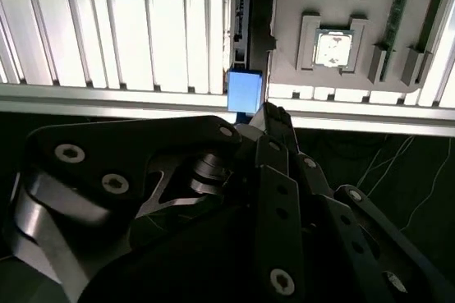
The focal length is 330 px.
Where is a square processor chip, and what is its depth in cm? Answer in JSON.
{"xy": [333, 43], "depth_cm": 32.0}
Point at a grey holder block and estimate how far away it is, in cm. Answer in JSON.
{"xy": [310, 23], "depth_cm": 31.3}
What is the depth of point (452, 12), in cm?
32.0
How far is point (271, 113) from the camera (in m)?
0.157
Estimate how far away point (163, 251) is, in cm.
7.0
